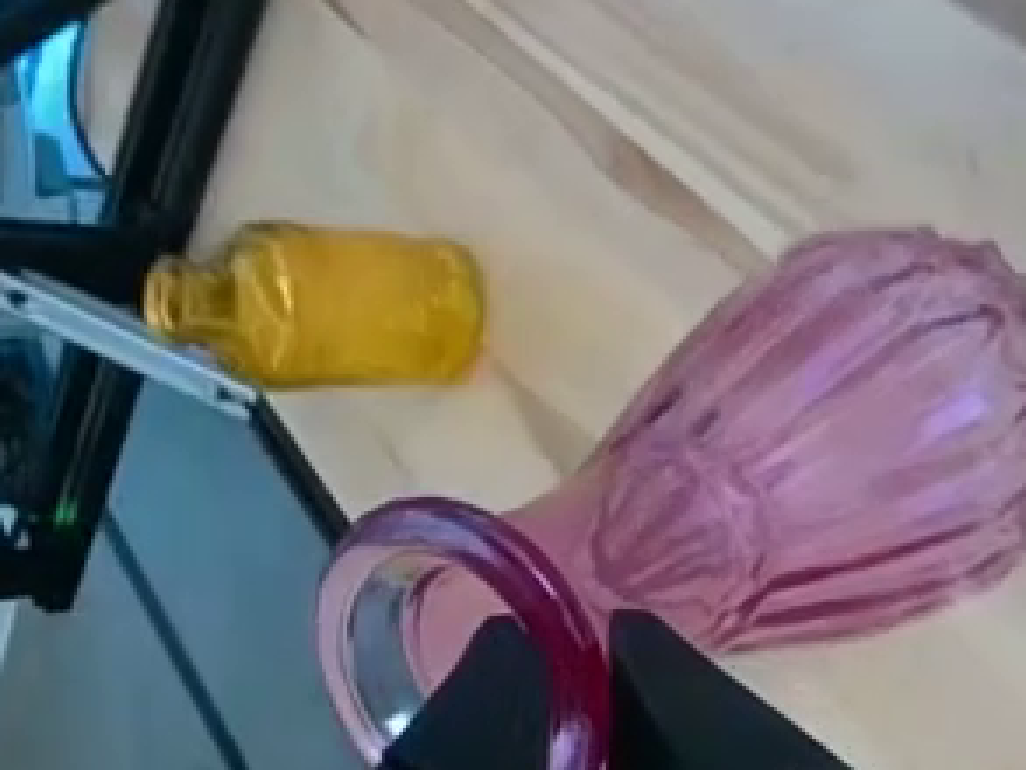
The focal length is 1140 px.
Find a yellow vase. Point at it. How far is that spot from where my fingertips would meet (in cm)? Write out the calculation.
Where the fingertips would meet: at (575, 665), depth ~ 10.9 cm
Yellow vase: at (320, 306), depth ~ 42.3 cm
Ahead = object depth - fingertip depth = 42.3 - 10.9 = 31.4 cm
Right of the fingertips ~ -6.4 cm
Down from the fingertips ~ -8.0 cm
Distance = sqrt(ahead**2 + right**2 + down**2) = sqrt(31.4**2 + (-6.4)**2 + (-8.0)**2) = 33.0 cm
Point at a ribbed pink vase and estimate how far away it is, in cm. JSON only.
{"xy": [817, 484], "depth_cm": 13.7}
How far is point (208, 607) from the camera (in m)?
2.409
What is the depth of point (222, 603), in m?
2.356
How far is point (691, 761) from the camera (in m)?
0.074
